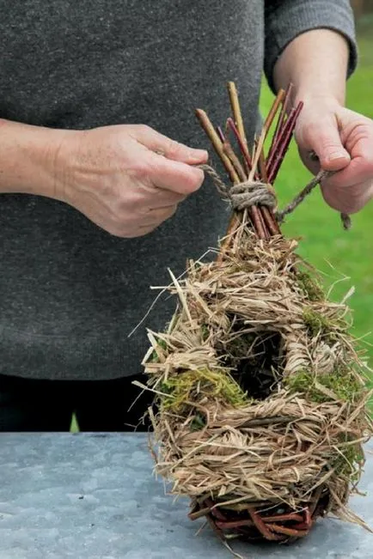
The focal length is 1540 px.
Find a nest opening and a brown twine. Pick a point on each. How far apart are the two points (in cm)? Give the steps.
Nest opening: at (255, 361), depth: about 101.4 cm
Brown twine: at (265, 194), depth: about 101.5 cm
Offset in the image plane: about 11.0 cm
Depth offset = 101.5 - 101.4 = 0.1 cm
Straight-line distance = sqrt(offset in the image plane^2 + depth offset^2) = sqrt(11.0^2 + 0.1^2) = 11.0 cm
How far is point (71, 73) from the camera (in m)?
1.096
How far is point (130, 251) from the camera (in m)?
1.159
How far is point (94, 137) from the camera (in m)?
1.013
